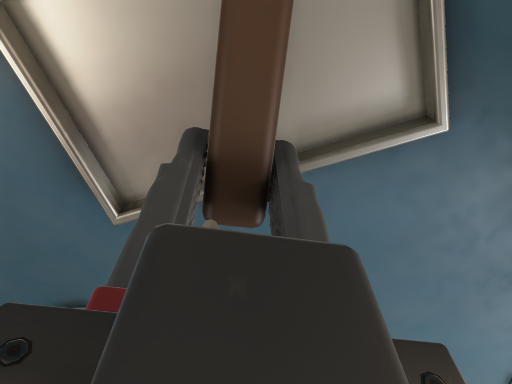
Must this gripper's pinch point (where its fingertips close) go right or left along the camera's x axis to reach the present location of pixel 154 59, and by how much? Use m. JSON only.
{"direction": "left", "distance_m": 0.050}

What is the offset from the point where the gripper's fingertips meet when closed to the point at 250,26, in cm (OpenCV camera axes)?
(0.6, -3.9, -4.3)

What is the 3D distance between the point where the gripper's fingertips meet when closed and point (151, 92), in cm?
8.0

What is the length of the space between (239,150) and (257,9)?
50mm

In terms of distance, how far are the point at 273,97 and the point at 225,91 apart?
0.02m

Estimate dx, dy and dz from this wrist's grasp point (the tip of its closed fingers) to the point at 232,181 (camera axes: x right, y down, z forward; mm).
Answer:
(-1, 16, -31)

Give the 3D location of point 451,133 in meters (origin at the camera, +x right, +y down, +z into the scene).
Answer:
(0.131, -0.039, 0.237)

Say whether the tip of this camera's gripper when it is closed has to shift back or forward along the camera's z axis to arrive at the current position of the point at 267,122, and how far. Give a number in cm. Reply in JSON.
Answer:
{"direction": "back", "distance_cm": 3.5}

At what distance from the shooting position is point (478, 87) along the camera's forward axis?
0.22 metres

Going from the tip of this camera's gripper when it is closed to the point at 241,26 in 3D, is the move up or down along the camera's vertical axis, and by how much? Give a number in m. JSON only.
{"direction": "up", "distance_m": 0.038}

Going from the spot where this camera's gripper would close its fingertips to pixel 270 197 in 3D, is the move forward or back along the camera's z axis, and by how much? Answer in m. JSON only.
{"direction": "back", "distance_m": 0.026}

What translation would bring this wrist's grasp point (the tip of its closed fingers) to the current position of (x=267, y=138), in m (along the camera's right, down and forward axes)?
(0.013, -0.001, -0.034)

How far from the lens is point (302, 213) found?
0.375ft

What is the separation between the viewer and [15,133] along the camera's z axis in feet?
0.77

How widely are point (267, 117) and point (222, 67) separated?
24 millimetres

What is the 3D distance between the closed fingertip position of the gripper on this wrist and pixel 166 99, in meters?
0.07

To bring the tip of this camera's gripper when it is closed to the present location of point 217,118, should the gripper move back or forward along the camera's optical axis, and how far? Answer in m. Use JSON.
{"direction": "back", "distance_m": 0.036}

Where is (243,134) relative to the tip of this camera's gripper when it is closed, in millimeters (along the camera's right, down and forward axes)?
(4, -2, -35)

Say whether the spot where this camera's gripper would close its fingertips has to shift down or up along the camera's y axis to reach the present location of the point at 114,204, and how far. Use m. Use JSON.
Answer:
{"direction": "down", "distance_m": 0.028}

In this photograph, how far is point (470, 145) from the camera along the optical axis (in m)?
0.24
